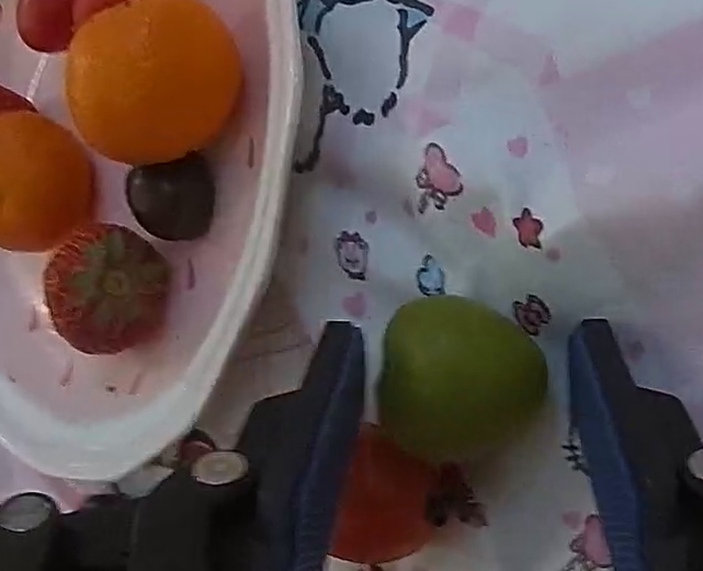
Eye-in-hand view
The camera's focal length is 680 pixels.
The camera is separated from point x=463, y=42 by 4.9 in.
The scene depth at point x=86, y=469 is 6.8 in.
From the lens, point x=338, y=264 is about 5.8 in away.
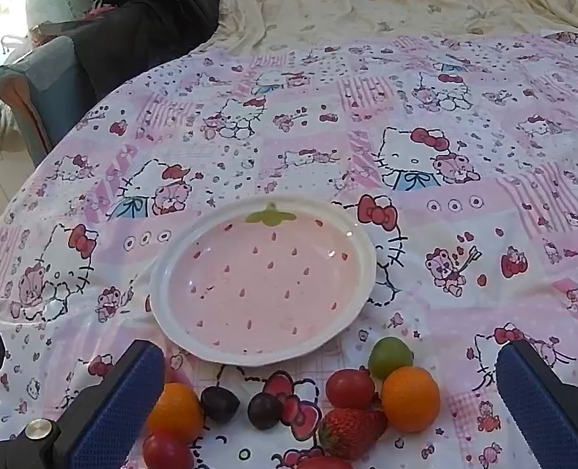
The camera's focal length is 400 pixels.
The camera is separated from point x=264, y=133 by 22.4 in.
The scene depth at point x=378, y=394 is 9.9 in.
From the lens, point x=335, y=384 is about 10.1 in away.
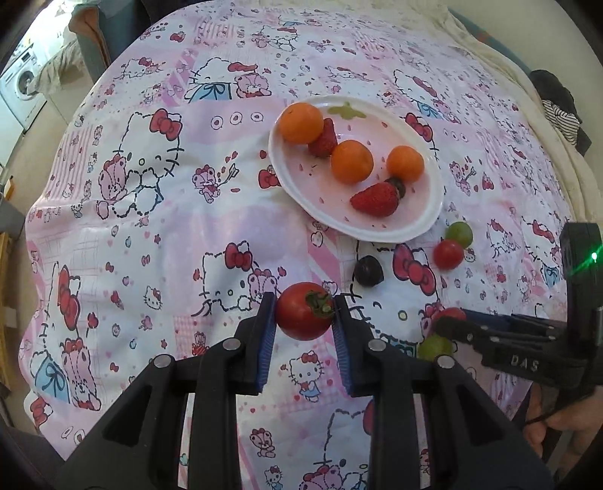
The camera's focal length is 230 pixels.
The camera is separated from point x=368, y=179 by 9.6 in.
The scene depth at point x=269, y=141 is 8.1 in.
From the lens, point x=221, y=212 is about 7.4 in away.
